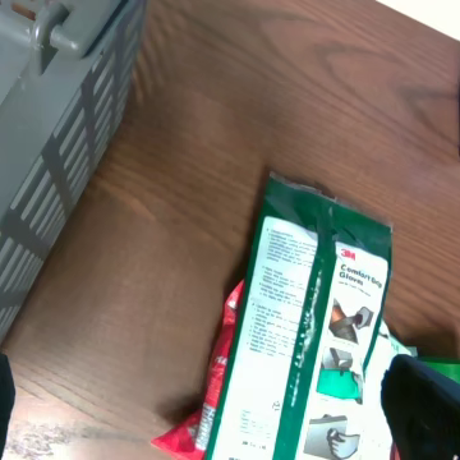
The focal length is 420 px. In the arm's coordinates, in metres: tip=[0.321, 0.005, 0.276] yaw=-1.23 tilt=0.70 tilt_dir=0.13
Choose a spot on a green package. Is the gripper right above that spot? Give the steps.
Green package: at (289, 415)
Where the gripper would land: (136, 338)
Offset right in the image ~ 0.122 m
Offset up in the image ~ -0.058 m
Image right, in the arm's axes = (cos(yaw), sin(yaw)) = (cos(-1.23), sin(-1.23)) = (0.334, -0.942)
Image up, in the arm's axes = (-sin(yaw), cos(yaw)) = (0.942, 0.334)
Move = offset right * image right + offset up * image up = 0.122 * (0.334, -0.942) + (-0.058) * (0.942, 0.334) = (-0.014, -0.134) m
Goal = tip + move = (0.321, 0.005) + (-0.014, -0.134) = (0.307, -0.129) m
Distance to move = sqrt((-0.014)**2 + (-0.134)**2) = 0.135 m
Lined up (within 0.02 m)? 0.135 >= 0.02, so no
